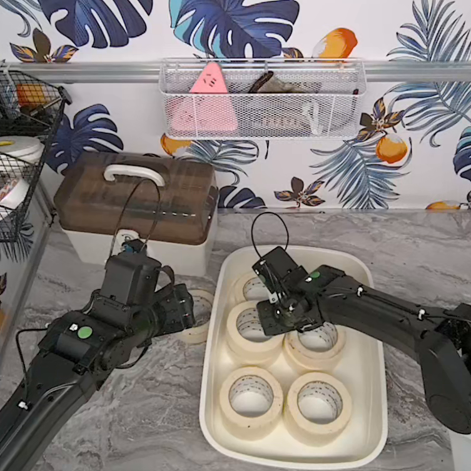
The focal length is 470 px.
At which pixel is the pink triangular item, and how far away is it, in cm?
(208, 109), 88.6 cm
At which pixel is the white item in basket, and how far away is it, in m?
(9, 163), 0.819 m
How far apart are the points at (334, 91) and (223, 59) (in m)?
0.236
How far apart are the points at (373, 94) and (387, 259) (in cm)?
38.8
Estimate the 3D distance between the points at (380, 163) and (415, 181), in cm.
11.4
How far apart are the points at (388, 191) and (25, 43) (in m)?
0.899
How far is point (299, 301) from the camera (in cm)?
69.5
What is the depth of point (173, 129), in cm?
91.5
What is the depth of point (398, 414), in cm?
89.6
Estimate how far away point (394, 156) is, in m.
1.137
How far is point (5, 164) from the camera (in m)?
0.818
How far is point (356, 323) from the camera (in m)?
0.633
